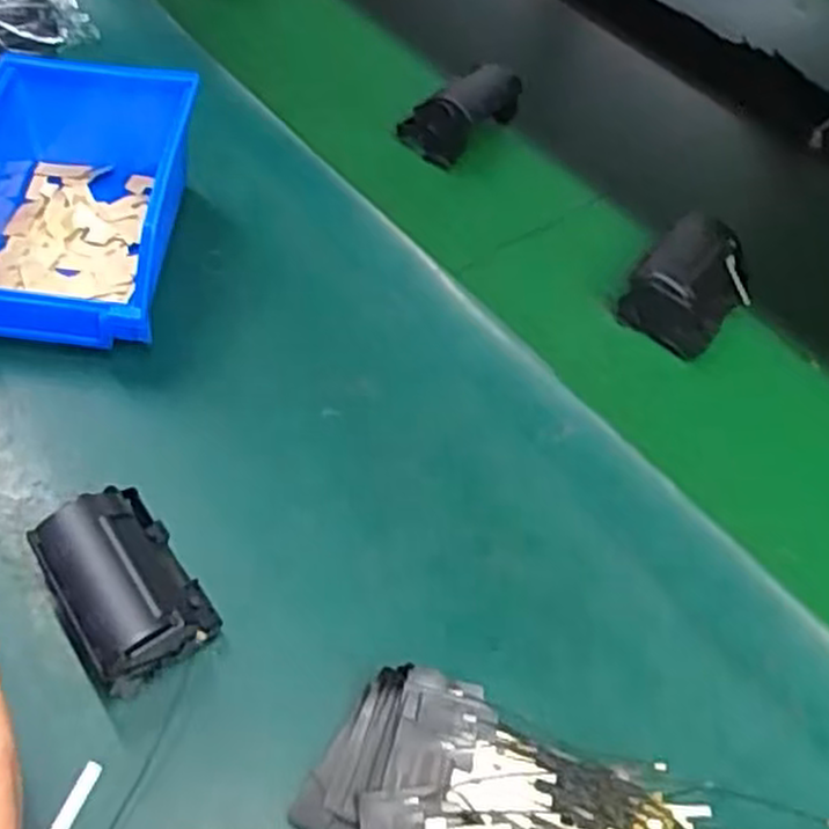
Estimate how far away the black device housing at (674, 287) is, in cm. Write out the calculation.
Edges: (731, 229), (634, 331)
Physical size ≈ 7.3 cm
Apparent size = √((731 − 634)² + (331 − 229)²) = 141 px
Focal length ≈ 900 px
Distance from the camera = focal length × physical size ÷ apparent size = 900 × 7.3 ÷ 141 = 46.6 cm
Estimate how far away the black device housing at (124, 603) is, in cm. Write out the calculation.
Edges: (68, 501), (167, 666)
Physical size ≈ 7.4 cm
Apparent size = √((167 − 68)² + (666 − 501)²) = 192 px
Distance from the camera = focal length × physical size ÷ apparent size = 900 × 7.4 ÷ 192 = 34.7 cm
